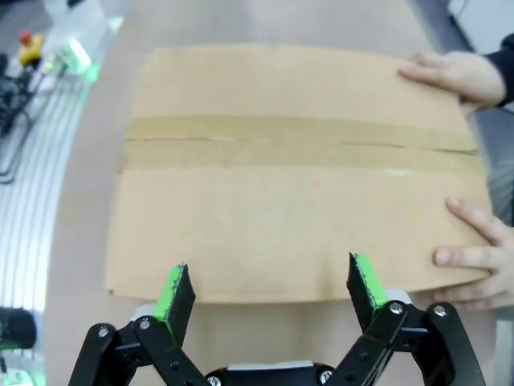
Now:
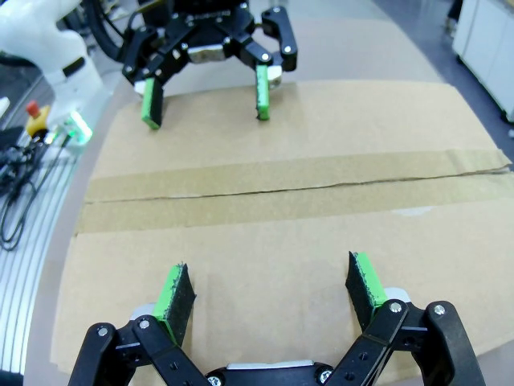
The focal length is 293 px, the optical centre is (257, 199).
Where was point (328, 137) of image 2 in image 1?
[338, 102]
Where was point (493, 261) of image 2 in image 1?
[452, 218]
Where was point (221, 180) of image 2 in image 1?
[253, 130]
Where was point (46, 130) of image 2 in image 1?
[40, 60]
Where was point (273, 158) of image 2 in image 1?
[295, 115]
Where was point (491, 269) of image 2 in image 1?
[450, 224]
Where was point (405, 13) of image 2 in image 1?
out of view
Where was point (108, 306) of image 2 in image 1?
[164, 232]
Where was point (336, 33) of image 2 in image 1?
out of view
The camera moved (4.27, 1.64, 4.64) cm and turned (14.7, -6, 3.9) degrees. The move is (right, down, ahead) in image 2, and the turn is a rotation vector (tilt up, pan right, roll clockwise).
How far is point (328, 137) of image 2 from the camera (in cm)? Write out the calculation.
Same point in image 1: (338, 102)
Lens distortion: too large to triangulate
Estimated depth: about 20.2 cm
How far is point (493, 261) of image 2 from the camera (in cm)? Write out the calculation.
Same point in image 1: (452, 218)
Lens distortion: too large to triangulate
Estimated depth: about 13.3 cm
